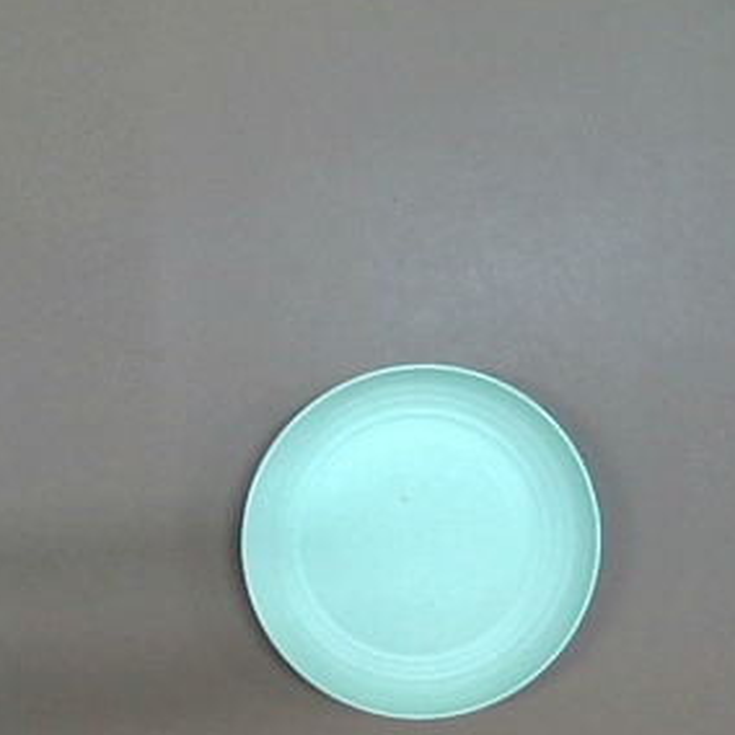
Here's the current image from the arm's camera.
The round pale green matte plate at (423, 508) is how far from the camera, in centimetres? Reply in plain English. Measured from the camera, the round pale green matte plate at (423, 508) is 63.8 centimetres away.
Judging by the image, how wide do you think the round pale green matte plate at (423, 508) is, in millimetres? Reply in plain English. The width across the round pale green matte plate at (423, 508) works out to 223 millimetres.
